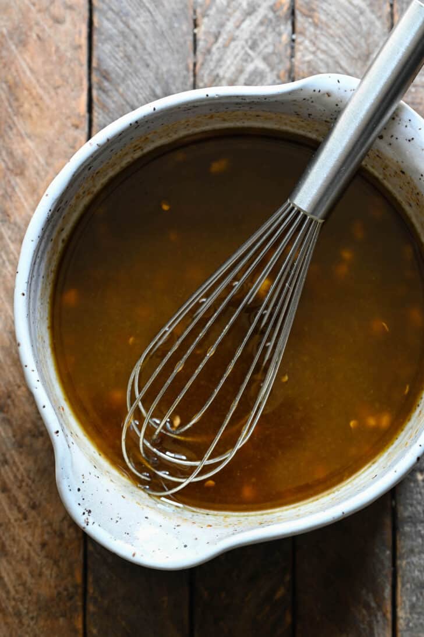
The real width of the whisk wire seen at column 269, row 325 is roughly 44 mm.
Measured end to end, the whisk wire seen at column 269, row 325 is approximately 120 mm.
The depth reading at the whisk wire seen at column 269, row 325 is 438 mm.
